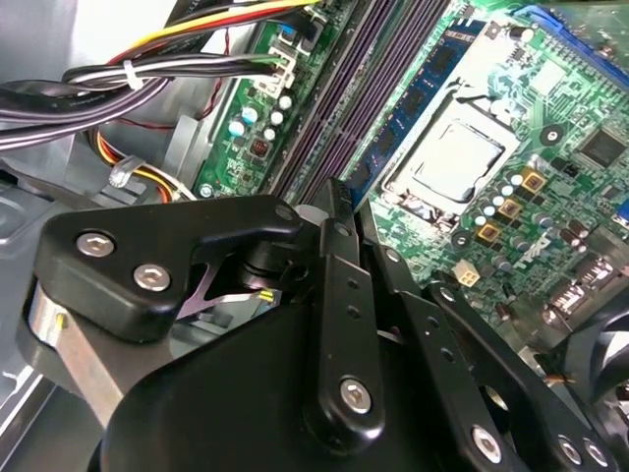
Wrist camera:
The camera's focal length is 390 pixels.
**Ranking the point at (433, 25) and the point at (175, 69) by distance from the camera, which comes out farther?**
The point at (433, 25).

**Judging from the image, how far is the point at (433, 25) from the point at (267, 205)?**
Around 4.9 inches.

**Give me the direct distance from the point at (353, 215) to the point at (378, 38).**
Around 3.5 inches.

